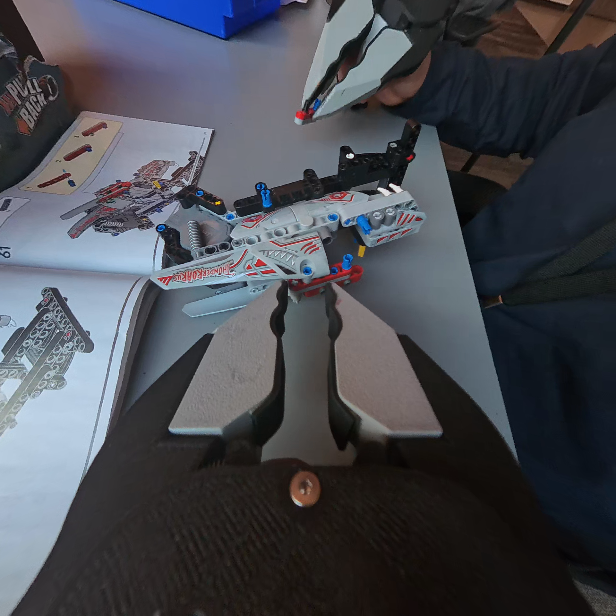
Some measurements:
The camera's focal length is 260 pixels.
**Is pixel (246, 389) nearer the camera than pixel (281, 197), or is it the reverse?**
pixel (246, 389)

**how far between pixel (281, 197) and pixel (382, 376)
(Unit: cm) Leave out the unit.**
12.2

**Tell me how far into the scene pixel (87, 449) sits, measured from the camera. (Unit: cm) Leave out the unit.**
12.7

**Kindly provide the distance between pixel (359, 309) and pixel (246, 389). (Unit: cm) Leave out the unit.**
5.6

**How far does the camera sit from pixel (382, 376), in cm? Leave out the unit.**
7.8

**Distance to pixel (438, 125) exceeds distance to pixel (63, 411) by how much, in cm? Leave out the unit.**
21.1

**What's the distance to pixel (359, 309) from the camera position, in cm? Leave out the unit.**
10.8

